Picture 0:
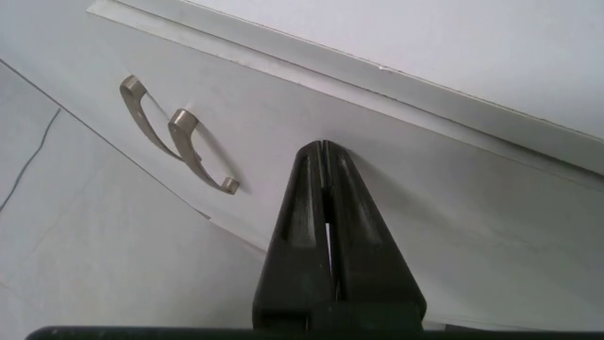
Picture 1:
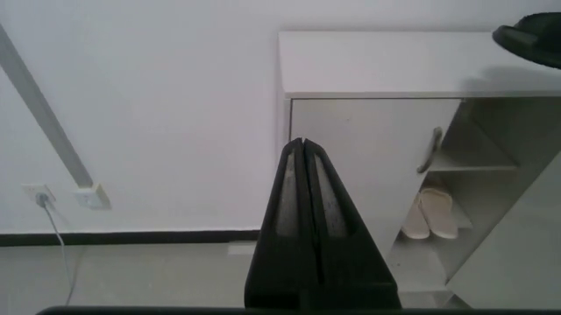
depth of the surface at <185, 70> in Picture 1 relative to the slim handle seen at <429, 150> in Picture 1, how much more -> 17cm
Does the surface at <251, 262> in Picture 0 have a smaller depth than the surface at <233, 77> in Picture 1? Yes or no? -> No
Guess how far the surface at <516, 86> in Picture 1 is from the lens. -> 38cm
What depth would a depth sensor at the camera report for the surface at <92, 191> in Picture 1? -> 80cm
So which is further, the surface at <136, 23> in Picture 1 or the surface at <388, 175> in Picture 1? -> The surface at <136, 23> in Picture 1
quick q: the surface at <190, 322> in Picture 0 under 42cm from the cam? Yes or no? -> No
